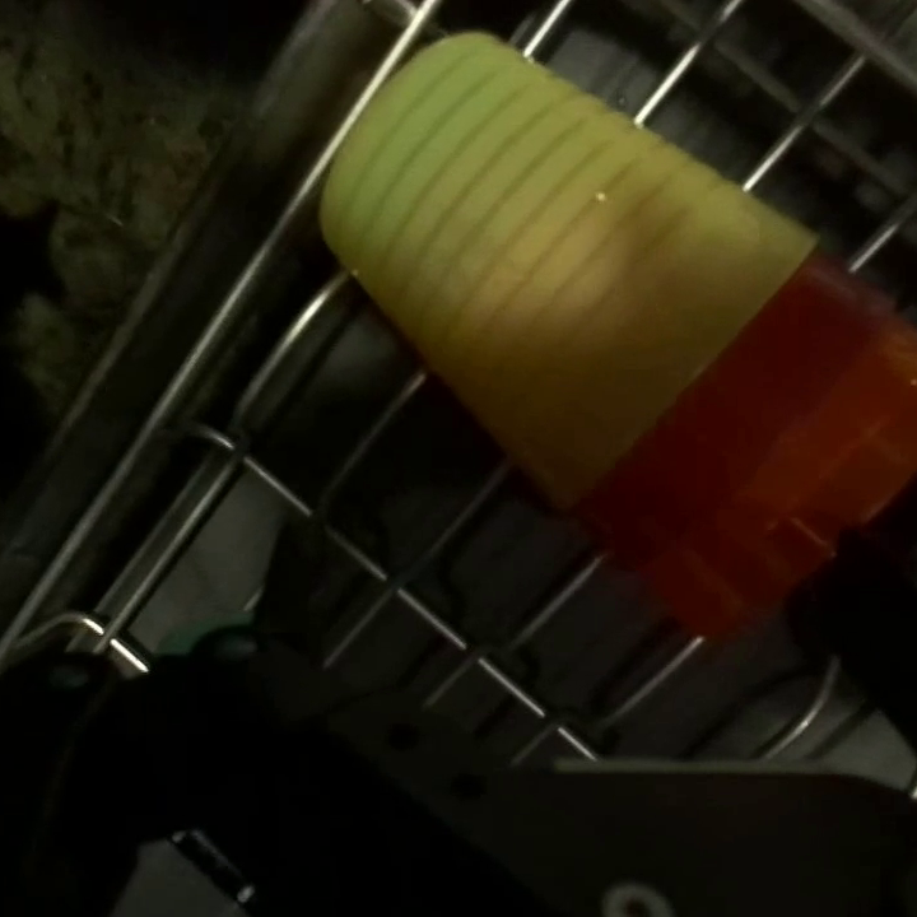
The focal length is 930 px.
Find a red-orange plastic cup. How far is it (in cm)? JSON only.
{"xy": [786, 446], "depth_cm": 17.2}
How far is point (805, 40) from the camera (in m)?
0.223
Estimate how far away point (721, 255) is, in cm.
17.5
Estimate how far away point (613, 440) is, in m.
0.179
